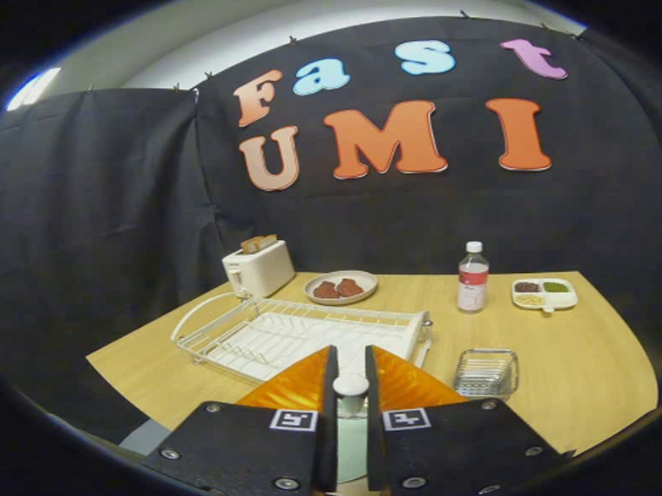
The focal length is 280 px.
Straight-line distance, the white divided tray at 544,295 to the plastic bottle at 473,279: 20.0 centimeters.
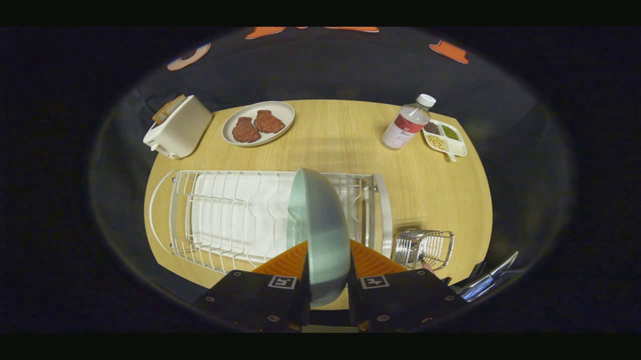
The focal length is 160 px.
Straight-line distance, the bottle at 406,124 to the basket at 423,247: 28.8 centimeters.
